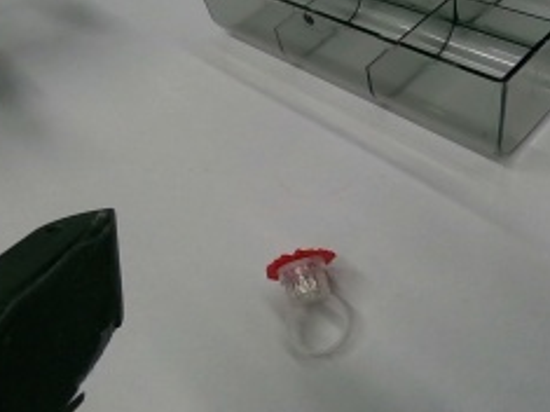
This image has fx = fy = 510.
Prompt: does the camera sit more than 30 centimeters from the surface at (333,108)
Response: no

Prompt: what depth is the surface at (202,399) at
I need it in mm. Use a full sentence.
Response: The surface at (202,399) has a depth from the camera of 169 millimeters.

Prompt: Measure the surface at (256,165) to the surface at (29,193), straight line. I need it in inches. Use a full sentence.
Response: A string stretched from the surface at (256,165) to the surface at (29,193) would measure 4.6 inches.

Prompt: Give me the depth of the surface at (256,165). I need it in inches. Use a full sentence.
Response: The surface at (256,165) has a depth from the camera of 8.9 inches.

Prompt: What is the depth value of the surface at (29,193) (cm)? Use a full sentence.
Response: The surface at (29,193) sits 25.9 centimeters from the camera.

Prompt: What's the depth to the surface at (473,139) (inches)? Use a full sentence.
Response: The surface at (473,139) is at a depth of 7.5 inches.

